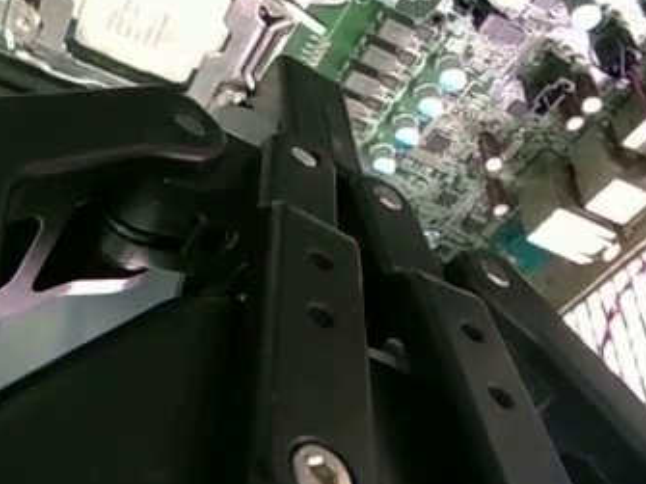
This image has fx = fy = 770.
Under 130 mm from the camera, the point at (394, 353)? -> yes
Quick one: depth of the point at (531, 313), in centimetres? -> 12.3 cm
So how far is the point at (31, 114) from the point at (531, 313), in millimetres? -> 79 mm
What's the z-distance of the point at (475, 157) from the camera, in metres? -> 0.269 m
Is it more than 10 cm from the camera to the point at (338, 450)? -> no
